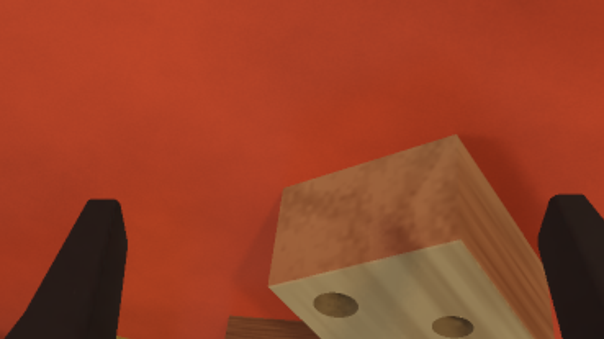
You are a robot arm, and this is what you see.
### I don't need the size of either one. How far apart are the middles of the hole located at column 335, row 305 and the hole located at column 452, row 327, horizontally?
about 3.4 centimetres

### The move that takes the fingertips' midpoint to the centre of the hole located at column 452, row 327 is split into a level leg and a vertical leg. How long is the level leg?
about 10.5 centimetres

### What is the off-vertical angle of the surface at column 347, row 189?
about 0°

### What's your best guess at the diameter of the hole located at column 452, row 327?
about 1.2 centimetres

